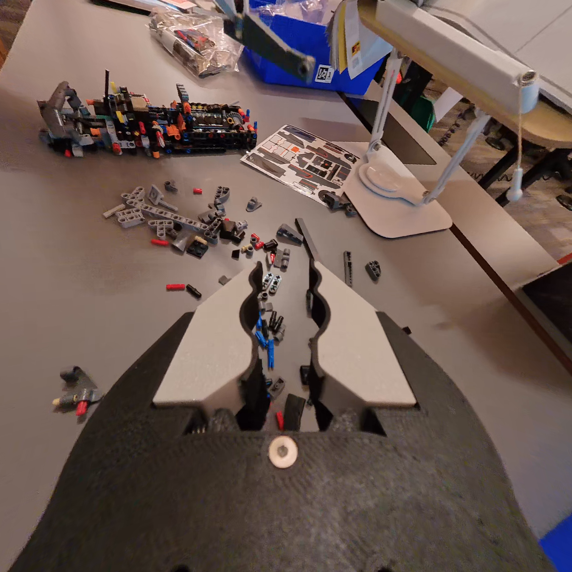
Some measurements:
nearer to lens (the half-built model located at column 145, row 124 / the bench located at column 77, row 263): the bench
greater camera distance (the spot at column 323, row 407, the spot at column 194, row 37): the spot at column 194, row 37
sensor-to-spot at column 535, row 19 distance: 20.4 centimetres
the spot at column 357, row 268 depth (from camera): 28.9 centimetres
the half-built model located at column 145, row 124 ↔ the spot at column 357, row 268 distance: 31.4 centimetres
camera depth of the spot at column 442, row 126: 274.4 centimetres
